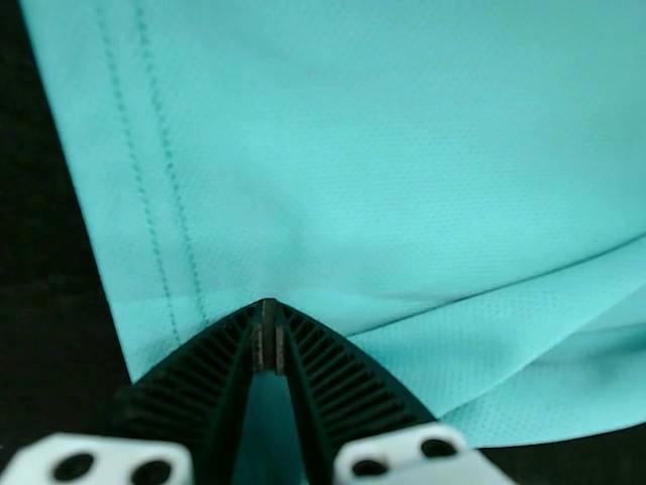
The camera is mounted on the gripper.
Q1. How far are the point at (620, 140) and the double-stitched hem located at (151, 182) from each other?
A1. It comes to 12.7 cm.

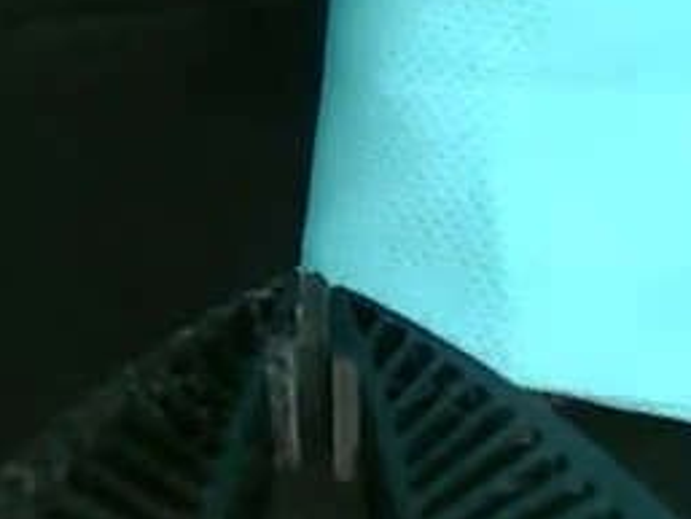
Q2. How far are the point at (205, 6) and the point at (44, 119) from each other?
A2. It comes to 3.5 cm.

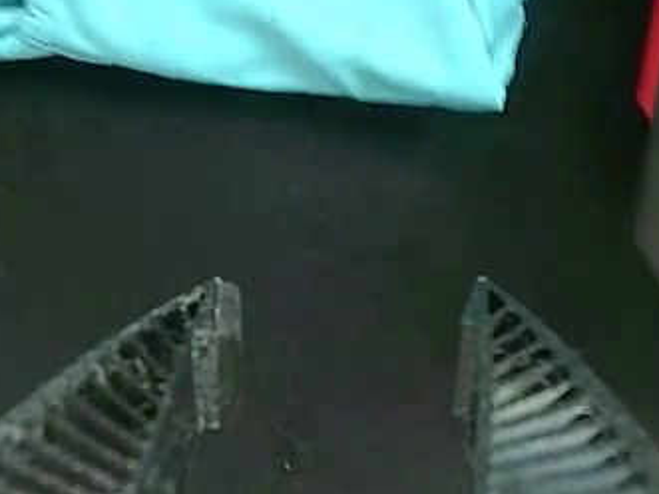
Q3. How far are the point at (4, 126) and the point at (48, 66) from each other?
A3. It comes to 2.3 cm.

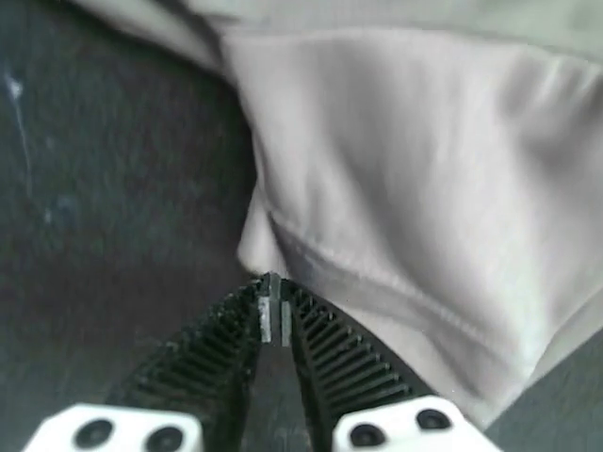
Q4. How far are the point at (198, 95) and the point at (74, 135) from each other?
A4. It comes to 3.9 cm.

